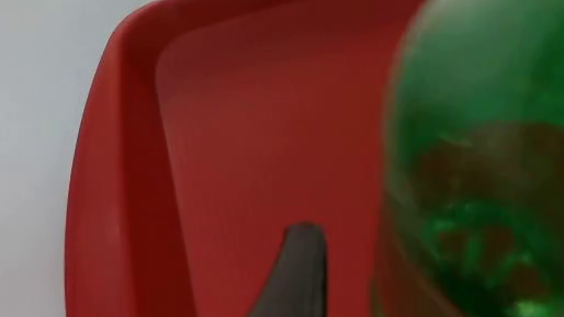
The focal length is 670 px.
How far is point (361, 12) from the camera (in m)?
0.282
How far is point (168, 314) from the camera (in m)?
0.230
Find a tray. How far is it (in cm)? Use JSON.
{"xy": [229, 129], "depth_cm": 26.4}
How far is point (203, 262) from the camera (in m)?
0.241
